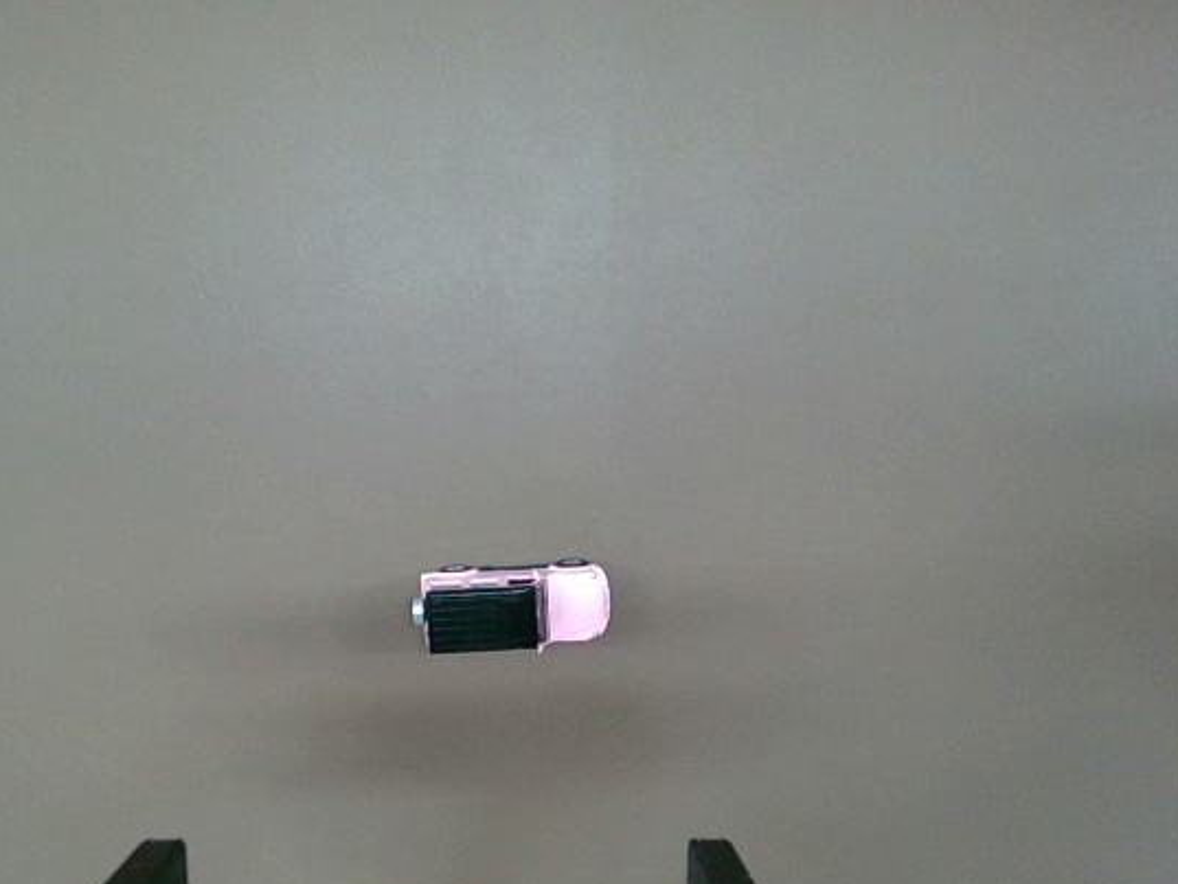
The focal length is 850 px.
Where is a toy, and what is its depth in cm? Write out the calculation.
Position in the image: (538, 604)
Endpoints: (411, 612), (608, 601)
Size in pixels = √((608 - 411)² + (612 - 601)²) = 197 px
True size ≈ 12.9 cm
Depth = focal length · true size / size in pixels = 850 · 12.9 / 197 = 55.7 cm
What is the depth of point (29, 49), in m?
0.530
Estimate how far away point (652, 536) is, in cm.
58.2
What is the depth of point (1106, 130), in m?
0.533
